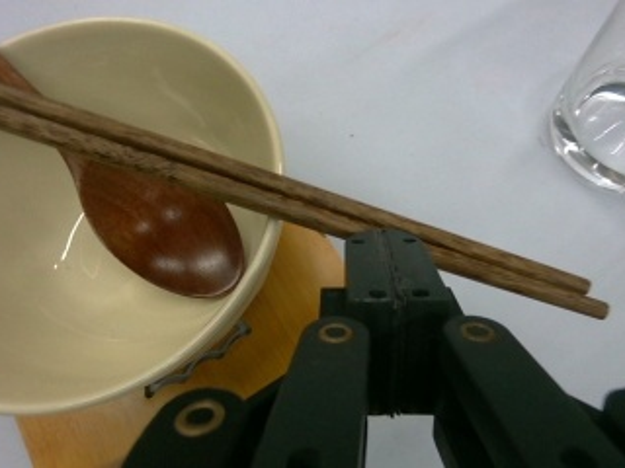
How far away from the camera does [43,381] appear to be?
0.124m

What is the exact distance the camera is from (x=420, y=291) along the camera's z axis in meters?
0.079

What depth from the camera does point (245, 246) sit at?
168mm

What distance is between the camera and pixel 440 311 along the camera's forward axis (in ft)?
0.249

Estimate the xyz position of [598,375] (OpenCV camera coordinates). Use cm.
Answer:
(11.4, 5.7, 15.9)

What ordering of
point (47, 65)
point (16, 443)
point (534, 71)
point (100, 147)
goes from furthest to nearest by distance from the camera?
1. point (534, 71)
2. point (16, 443)
3. point (47, 65)
4. point (100, 147)

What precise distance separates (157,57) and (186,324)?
96mm

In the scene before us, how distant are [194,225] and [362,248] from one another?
79 mm

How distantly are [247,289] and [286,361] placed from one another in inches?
2.65

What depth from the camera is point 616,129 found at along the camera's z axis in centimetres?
18.2

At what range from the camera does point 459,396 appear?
0.062 meters

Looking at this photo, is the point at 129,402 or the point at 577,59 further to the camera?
the point at 577,59

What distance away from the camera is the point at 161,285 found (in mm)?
159

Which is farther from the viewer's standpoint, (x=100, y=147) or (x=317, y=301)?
(x=317, y=301)

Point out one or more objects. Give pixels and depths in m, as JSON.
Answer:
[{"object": "spoon", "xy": [161, 229], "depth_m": 0.153}, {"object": "bowl", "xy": [49, 322], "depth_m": 0.157}, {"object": "wooden coaster", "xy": [284, 322], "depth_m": 0.173}, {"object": "chopsticks", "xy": [254, 192], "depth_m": 0.100}]

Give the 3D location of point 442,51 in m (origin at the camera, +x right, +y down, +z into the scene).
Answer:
(0.067, -0.094, 0.213)

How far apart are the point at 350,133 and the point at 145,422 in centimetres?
15.0

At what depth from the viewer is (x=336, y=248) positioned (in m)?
0.181
